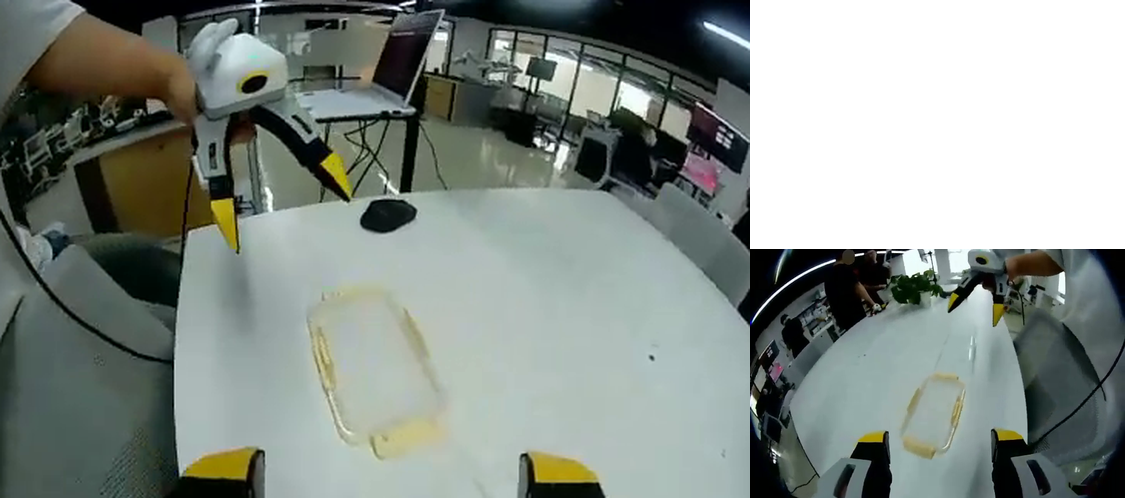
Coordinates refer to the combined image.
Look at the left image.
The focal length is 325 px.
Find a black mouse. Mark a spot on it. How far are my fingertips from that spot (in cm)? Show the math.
Where the fingertips would meet: at (412, 428), depth ~ 12.8 cm
Black mouse: at (387, 214), depth ~ 51.9 cm
Ahead = object depth - fingertip depth = 51.9 - 12.8 = 39.1 cm
Right of the fingertips ~ -0.8 cm
Down from the fingertips ~ -19.1 cm
Distance = sqrt(ahead**2 + right**2 + down**2) = sqrt(39.1**2 + (-0.8)**2 + (-19.1)**2) = 43.5 cm
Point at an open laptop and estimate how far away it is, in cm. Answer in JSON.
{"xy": [392, 74], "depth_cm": 66.0}
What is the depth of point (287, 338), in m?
0.342
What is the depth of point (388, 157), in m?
2.824
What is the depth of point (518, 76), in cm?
396.9
